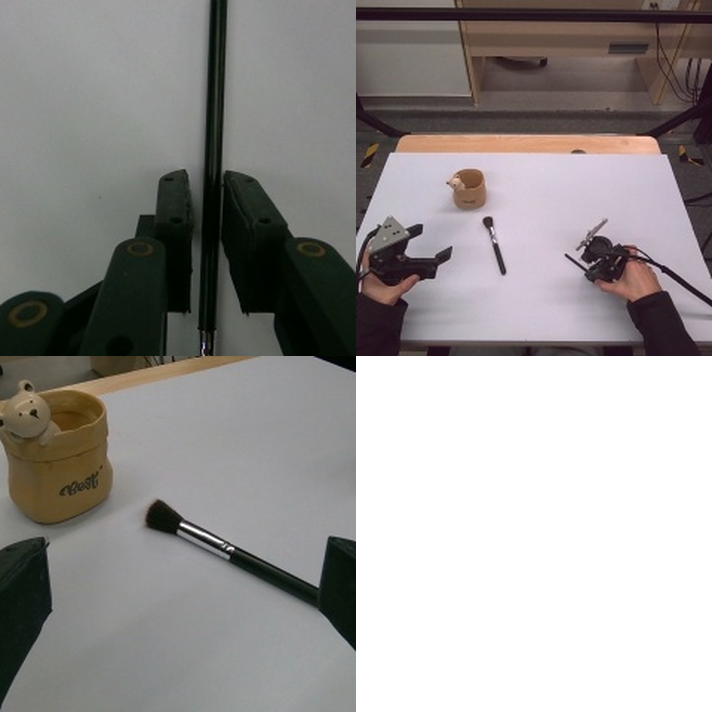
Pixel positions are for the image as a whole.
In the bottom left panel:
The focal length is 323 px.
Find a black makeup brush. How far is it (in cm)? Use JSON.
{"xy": [223, 548], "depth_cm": 23.9}
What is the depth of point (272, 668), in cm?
18.8
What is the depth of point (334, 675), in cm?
18.7
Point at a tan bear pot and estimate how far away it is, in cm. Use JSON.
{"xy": [59, 460], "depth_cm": 22.1}
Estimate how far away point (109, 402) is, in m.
0.414
